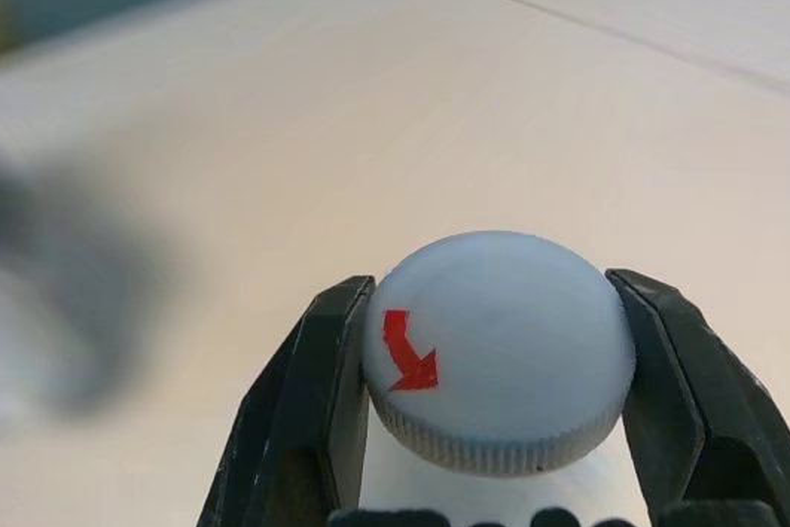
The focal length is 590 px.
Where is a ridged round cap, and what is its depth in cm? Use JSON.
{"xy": [500, 347], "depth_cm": 10.1}
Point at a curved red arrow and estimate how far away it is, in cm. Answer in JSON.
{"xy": [420, 377], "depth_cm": 9.9}
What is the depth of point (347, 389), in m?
0.092
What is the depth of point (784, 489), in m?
0.071
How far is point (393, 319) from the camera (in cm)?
10.7
